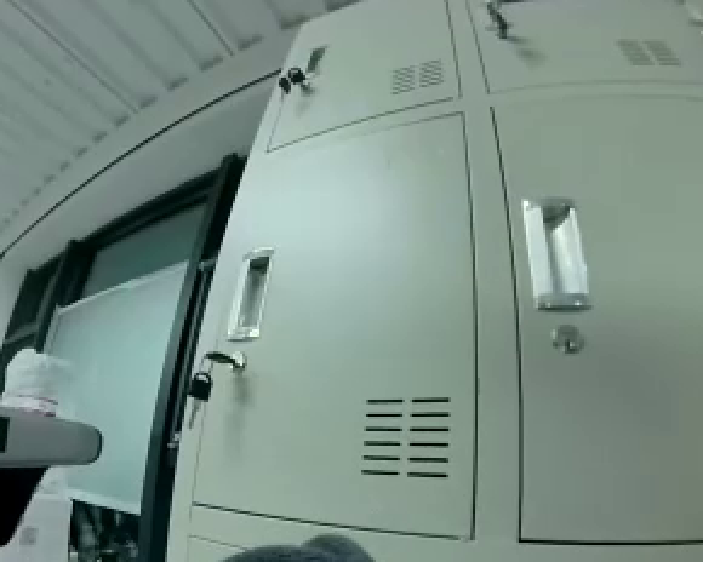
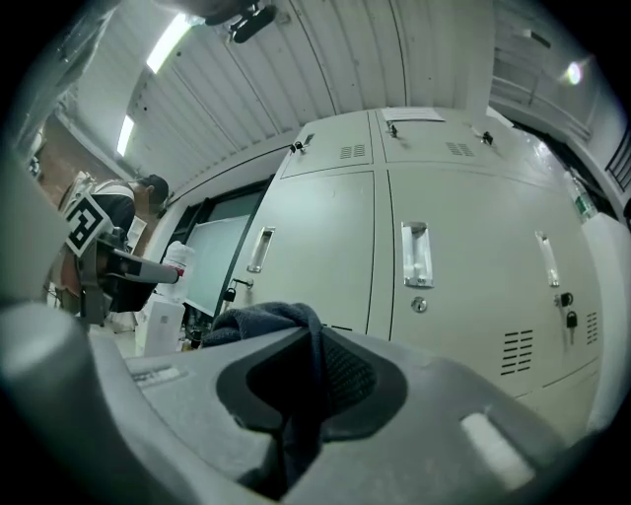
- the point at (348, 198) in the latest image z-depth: 28.9 centimeters
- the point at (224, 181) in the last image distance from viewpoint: 211.9 centimeters
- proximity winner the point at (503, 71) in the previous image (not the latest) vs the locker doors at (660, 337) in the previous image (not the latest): the locker doors at (660, 337) in the previous image (not the latest)
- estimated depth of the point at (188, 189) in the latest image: 240.5 centimeters
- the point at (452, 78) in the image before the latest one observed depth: 45.4 centimeters
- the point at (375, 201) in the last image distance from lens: 26.5 centimeters
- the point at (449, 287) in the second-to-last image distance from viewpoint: 30.1 centimeters
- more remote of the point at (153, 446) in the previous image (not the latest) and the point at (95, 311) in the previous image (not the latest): the point at (95, 311) in the previous image (not the latest)
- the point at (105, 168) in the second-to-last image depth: 219.3 centimeters
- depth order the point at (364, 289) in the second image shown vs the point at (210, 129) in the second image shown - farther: the point at (210, 129) in the second image shown
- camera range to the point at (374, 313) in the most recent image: 19.0 centimeters
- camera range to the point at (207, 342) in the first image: 38.2 centimeters
